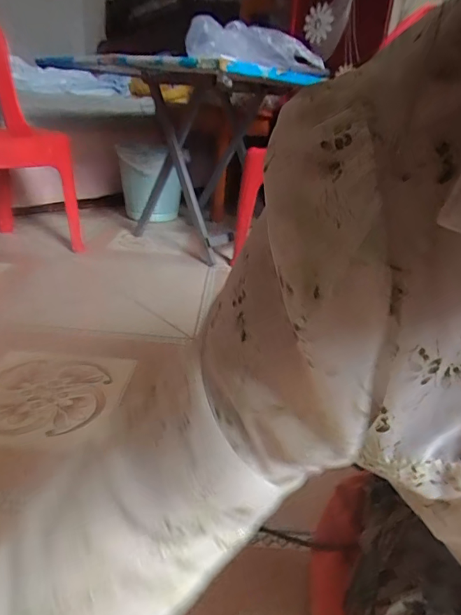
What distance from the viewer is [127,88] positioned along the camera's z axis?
2.318m

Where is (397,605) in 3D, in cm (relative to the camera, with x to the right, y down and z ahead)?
(10.1, 17.9, 26.4)

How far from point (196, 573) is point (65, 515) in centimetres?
8.2

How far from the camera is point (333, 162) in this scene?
0.149m

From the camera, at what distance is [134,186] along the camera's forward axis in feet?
5.233

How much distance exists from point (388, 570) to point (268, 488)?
0.148m

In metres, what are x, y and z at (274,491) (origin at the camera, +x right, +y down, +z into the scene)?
(0.022, 0.092, 0.219)

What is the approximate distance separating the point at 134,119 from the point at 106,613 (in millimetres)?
1896

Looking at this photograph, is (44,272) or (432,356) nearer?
(432,356)

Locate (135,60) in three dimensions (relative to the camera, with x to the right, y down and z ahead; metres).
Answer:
(-0.227, -0.588, 1.046)

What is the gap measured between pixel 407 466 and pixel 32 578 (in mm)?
220

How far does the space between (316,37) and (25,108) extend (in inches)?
40.34

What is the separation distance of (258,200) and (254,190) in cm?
3.4

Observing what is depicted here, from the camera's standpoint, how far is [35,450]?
58.3 cm

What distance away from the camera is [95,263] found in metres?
1.270

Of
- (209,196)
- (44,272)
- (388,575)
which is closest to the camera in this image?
(388,575)

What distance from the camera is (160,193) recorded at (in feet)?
4.593

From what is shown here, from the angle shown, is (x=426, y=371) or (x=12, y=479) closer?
(x=426, y=371)

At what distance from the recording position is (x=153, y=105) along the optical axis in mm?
1810

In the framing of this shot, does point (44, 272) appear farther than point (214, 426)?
Yes

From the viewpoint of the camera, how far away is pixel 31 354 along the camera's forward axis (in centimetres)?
80.0

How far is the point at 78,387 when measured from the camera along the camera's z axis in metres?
0.715

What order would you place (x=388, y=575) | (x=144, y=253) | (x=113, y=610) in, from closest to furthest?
(x=113, y=610), (x=388, y=575), (x=144, y=253)
